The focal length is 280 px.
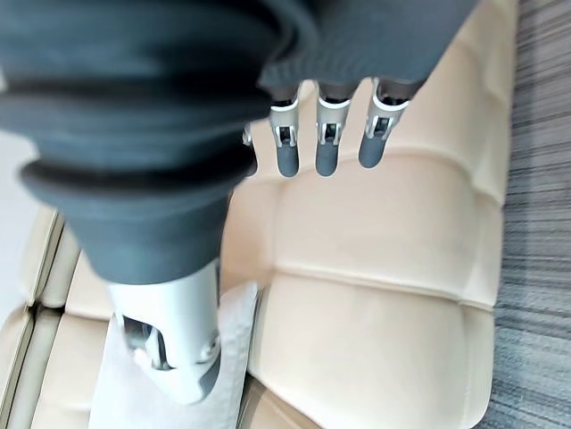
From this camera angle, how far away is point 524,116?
595 millimetres

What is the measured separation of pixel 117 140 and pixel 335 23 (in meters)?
0.048

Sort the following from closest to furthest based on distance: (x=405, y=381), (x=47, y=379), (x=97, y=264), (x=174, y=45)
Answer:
1. (x=174, y=45)
2. (x=97, y=264)
3. (x=405, y=381)
4. (x=47, y=379)

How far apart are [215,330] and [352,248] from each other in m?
0.353

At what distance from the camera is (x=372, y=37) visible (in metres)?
0.061

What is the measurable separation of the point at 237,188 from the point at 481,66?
20.83 inches

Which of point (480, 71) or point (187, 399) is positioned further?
point (480, 71)

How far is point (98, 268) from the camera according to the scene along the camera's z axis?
0.063m

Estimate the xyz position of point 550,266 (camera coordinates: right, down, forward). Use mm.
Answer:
(499, 68, 505)

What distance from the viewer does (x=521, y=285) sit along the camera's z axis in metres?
0.530

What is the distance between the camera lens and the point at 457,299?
37.6cm

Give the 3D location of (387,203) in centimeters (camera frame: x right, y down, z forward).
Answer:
(15.8, -3.6, 39.2)

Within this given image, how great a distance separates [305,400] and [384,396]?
0.395 ft

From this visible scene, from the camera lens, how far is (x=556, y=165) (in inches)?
21.05

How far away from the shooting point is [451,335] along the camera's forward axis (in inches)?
14.12

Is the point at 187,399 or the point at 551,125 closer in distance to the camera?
the point at 187,399

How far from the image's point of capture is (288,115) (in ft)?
0.480

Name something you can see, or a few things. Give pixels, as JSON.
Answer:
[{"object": "white cushion", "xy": [233, 332]}]
